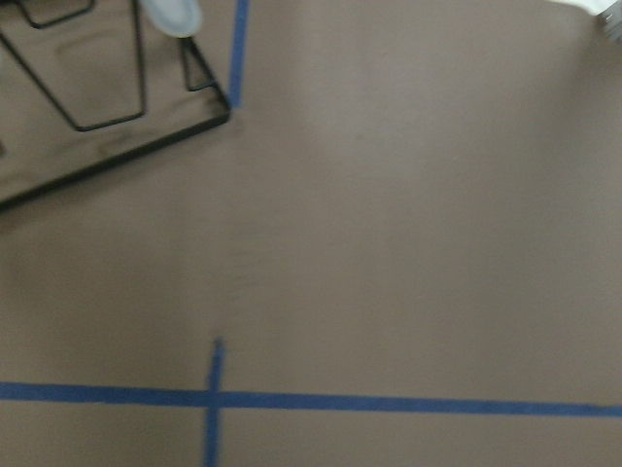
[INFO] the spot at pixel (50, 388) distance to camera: 27.1 cm
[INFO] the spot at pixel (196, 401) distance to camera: 28.6 cm
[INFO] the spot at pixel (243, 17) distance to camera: 35.3 cm
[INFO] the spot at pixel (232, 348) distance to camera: 29.8 cm
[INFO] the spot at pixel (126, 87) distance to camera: 31.9 cm
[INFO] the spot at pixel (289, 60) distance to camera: 35.2 cm
